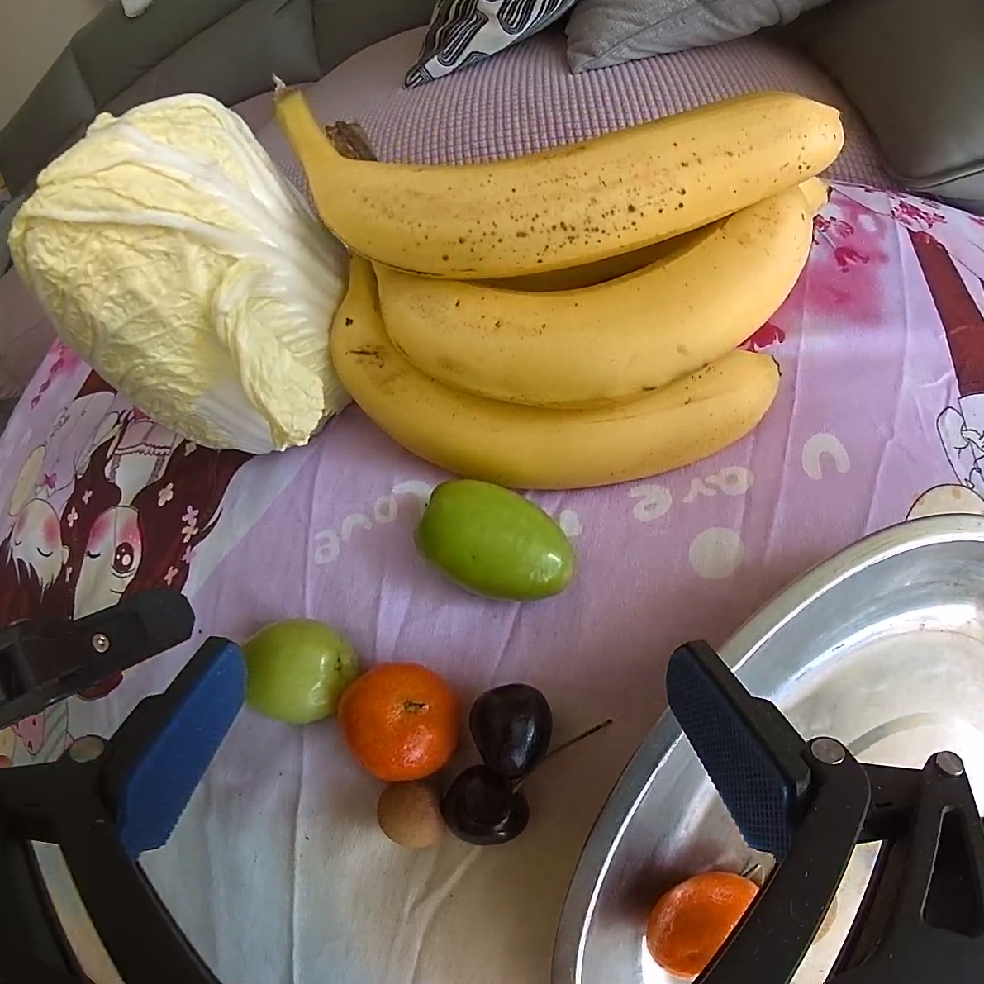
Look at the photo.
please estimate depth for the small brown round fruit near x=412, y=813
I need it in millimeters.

The small brown round fruit near x=412, y=813 sits about 142 millimeters away.

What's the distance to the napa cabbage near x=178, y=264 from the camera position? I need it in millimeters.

The camera is 118 millimeters from the napa cabbage near x=178, y=264.

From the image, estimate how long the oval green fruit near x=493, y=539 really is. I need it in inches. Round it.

I'd put the oval green fruit near x=493, y=539 at 2 inches.

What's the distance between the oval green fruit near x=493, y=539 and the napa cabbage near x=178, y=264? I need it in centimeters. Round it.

13 centimeters

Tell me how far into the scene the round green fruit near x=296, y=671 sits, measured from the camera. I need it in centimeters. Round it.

Around 16 centimeters.

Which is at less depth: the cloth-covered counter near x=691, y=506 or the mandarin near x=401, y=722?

The mandarin is nearer the lens.

